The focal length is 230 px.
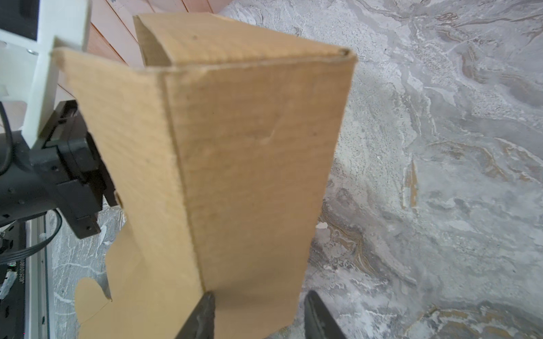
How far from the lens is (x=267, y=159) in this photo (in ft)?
0.238

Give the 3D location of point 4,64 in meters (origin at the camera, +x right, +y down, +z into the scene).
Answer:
(-0.149, -0.055, 0.121)

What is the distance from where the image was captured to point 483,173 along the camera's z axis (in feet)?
0.729

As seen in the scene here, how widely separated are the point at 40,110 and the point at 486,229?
339 millimetres

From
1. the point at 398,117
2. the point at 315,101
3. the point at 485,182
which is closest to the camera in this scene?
the point at 315,101

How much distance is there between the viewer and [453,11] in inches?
12.72

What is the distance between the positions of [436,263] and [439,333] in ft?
0.161

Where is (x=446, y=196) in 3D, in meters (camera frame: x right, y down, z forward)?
(0.163, 0.024, 0.221)

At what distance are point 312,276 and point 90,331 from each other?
0.861ft

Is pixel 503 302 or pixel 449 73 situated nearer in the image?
pixel 503 302

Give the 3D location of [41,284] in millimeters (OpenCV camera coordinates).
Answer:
(-333, 156, 311)

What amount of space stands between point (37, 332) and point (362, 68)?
54.0 cm

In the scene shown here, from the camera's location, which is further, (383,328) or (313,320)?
(383,328)

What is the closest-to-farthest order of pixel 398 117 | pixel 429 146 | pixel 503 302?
pixel 503 302 → pixel 429 146 → pixel 398 117

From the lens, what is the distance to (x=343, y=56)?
0.067m

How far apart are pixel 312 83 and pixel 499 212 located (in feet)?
0.777

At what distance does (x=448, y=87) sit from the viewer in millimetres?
273

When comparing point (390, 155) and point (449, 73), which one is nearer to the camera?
point (390, 155)

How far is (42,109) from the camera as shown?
0.433ft

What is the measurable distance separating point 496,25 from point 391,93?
14.4 cm

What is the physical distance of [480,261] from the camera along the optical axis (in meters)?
0.192

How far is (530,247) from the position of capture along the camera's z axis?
0.189 metres

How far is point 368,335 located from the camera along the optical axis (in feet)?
0.620
